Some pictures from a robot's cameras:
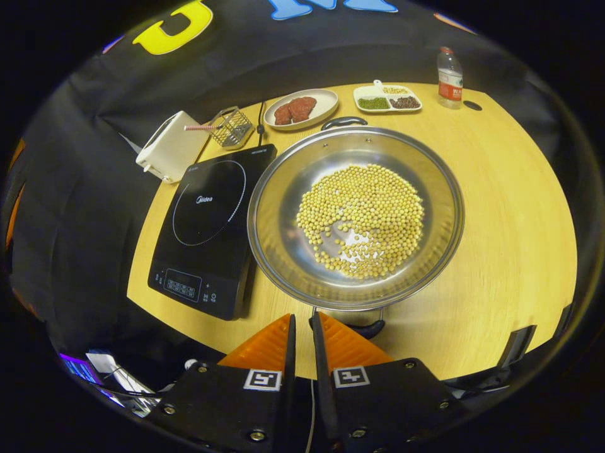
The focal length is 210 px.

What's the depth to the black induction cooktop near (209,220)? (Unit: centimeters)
32.3 centimetres
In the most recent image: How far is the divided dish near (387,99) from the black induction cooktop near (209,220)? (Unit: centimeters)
50.5 centimetres
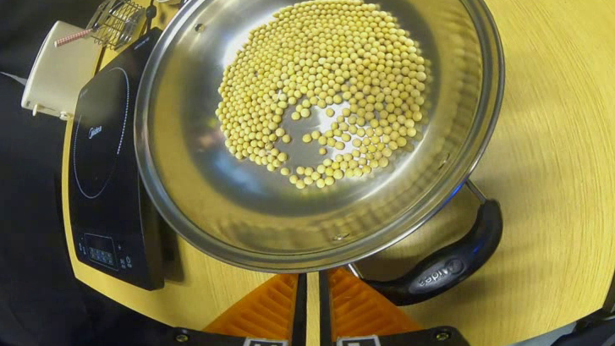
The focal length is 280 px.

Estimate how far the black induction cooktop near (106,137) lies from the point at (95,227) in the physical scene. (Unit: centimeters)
13.5 centimetres
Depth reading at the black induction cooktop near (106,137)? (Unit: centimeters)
26.8 centimetres
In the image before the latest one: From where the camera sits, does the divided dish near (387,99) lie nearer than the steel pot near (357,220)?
no
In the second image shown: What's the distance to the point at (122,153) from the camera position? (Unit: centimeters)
24.6 centimetres
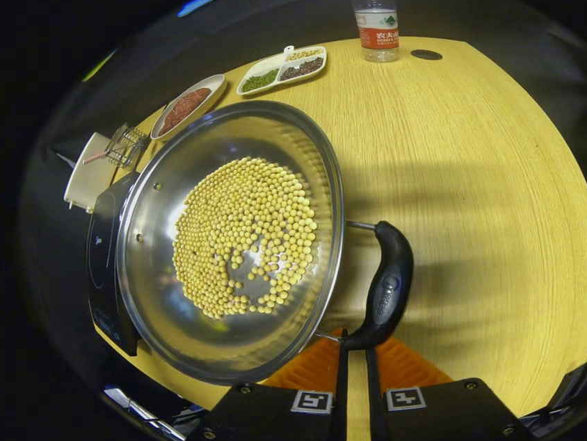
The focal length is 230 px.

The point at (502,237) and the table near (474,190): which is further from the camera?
the table near (474,190)
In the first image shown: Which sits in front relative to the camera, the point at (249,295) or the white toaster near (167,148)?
the point at (249,295)
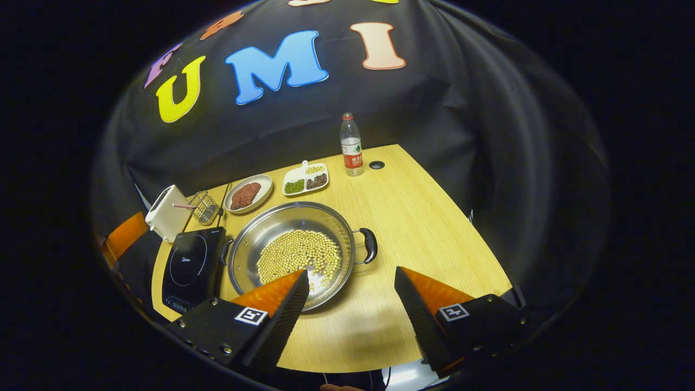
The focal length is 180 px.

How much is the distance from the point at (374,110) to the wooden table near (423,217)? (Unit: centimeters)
47.1 centimetres
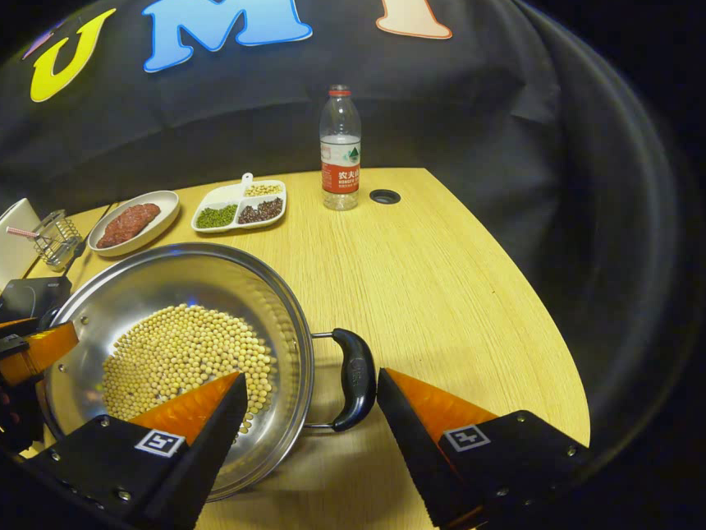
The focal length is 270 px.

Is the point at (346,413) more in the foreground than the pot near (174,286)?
yes
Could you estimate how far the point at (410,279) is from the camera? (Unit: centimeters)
30.0 centimetres
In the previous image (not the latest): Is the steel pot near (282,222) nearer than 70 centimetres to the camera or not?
yes
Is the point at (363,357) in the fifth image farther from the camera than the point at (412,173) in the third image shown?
no
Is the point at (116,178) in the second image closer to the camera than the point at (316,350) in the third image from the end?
no
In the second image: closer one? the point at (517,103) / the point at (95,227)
the point at (517,103)
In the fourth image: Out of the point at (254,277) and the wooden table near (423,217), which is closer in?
the point at (254,277)
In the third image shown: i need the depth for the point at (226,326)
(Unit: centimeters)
18.9 centimetres
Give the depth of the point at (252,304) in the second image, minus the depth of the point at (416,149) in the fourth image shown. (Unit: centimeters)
-59.2 centimetres
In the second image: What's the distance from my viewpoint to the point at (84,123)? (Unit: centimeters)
31.3 centimetres
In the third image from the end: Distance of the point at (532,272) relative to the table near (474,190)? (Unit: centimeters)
10.4 centimetres
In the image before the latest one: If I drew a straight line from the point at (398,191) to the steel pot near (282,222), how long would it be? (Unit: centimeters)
32.1 centimetres
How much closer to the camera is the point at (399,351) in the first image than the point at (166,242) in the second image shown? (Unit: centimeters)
8.5 centimetres
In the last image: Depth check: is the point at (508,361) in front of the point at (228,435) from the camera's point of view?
no
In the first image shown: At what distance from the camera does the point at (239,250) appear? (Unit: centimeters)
27.5 centimetres
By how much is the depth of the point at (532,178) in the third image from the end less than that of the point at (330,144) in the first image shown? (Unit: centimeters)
16.5 centimetres
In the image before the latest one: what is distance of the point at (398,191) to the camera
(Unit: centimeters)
47.4 centimetres
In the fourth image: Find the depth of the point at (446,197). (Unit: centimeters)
42.4 centimetres
